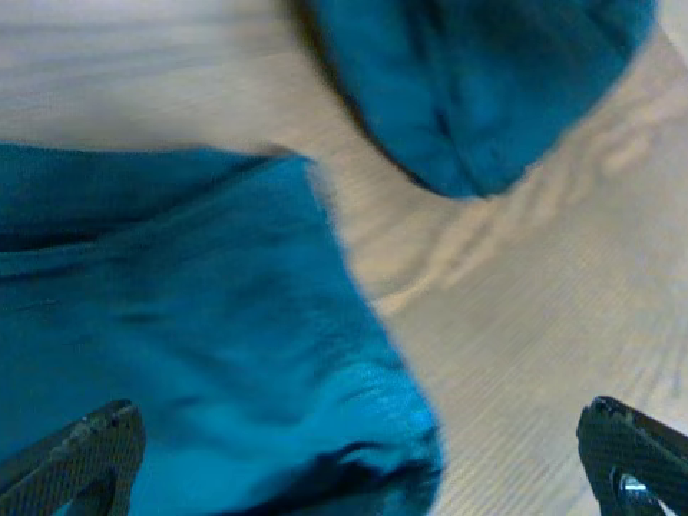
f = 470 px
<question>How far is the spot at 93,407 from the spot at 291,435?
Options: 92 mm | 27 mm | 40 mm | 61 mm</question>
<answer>92 mm</answer>
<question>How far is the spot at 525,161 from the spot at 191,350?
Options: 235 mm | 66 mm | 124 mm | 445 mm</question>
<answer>235 mm</answer>
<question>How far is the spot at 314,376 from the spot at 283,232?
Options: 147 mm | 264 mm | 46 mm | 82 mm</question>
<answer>82 mm</answer>
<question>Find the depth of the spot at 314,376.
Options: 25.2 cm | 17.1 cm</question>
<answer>25.2 cm</answer>
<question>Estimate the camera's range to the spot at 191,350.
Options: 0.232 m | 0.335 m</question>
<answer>0.232 m</answer>
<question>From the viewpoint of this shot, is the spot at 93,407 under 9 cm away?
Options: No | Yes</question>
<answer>No</answer>
